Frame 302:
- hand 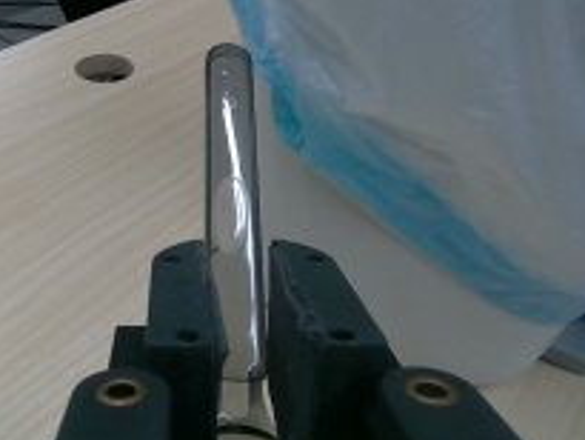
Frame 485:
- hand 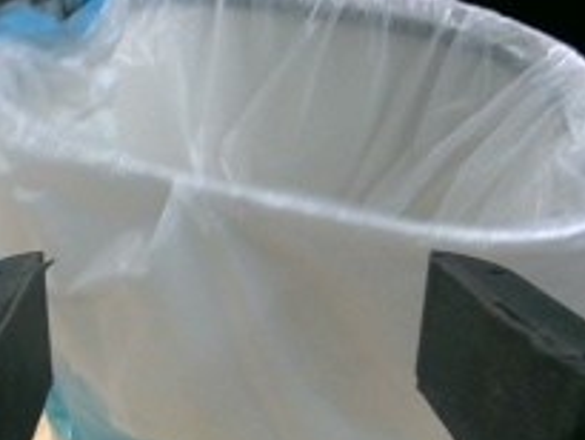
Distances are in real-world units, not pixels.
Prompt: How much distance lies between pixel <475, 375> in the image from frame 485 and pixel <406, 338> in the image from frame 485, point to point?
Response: Just about 3.0 in.

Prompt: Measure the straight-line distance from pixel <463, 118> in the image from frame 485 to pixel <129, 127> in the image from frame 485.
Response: Best guess: 6.0 in.

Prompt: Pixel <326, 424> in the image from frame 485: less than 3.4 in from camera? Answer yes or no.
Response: no

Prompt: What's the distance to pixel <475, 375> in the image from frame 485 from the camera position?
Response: Estimated at 3.6 in.

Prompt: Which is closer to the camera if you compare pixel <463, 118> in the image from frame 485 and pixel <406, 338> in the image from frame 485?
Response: It's pixel <406, 338> in the image from frame 485.

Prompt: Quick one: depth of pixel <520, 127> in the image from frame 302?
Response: It's about 8.4 in away.

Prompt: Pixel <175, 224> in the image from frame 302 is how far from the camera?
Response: I'd estimate 15.0 in.

